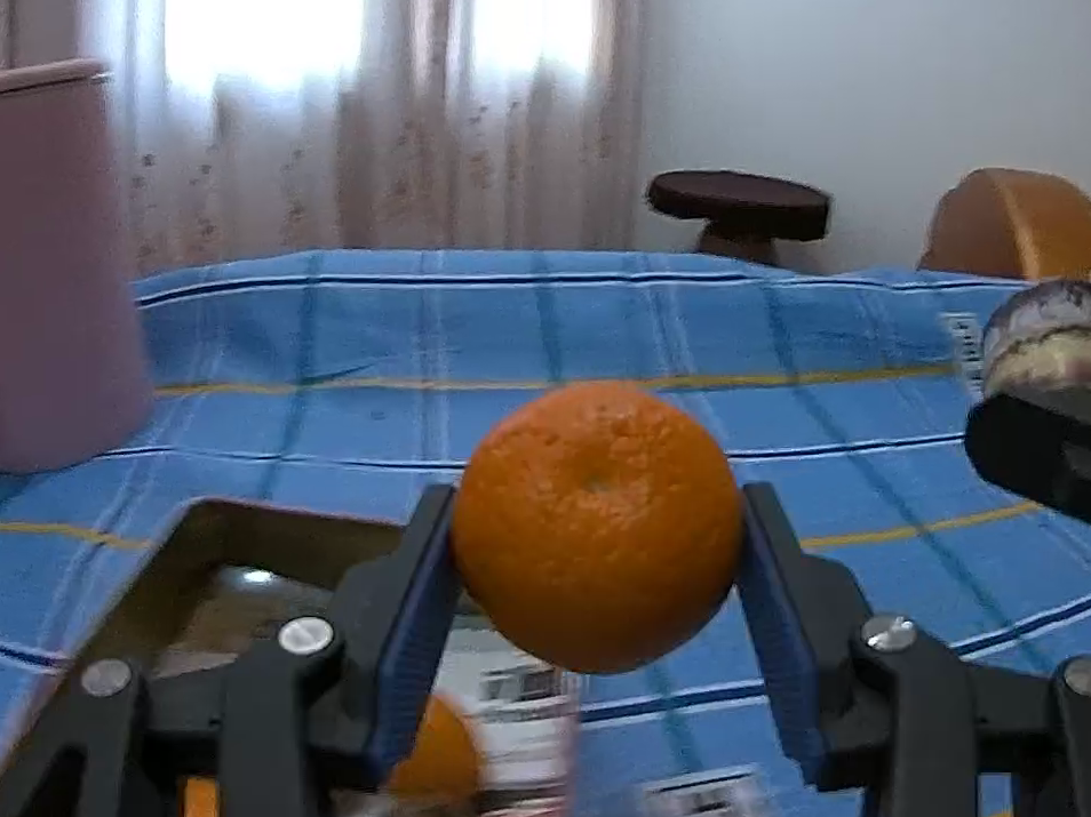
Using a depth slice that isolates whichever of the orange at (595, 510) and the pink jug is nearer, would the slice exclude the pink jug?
yes

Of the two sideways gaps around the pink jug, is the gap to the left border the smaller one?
yes

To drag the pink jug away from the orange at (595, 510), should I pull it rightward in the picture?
no

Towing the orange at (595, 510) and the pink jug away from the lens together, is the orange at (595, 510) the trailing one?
yes

